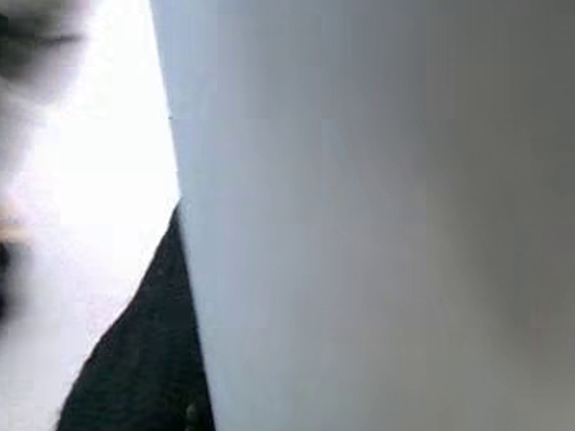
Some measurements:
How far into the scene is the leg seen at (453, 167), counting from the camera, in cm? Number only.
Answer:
5
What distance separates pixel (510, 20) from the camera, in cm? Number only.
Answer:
4
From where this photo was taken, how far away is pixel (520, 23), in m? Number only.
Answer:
0.04
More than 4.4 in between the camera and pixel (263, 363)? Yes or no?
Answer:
no
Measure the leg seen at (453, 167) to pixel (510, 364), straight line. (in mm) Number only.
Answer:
22
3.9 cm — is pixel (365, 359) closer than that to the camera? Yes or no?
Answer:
no
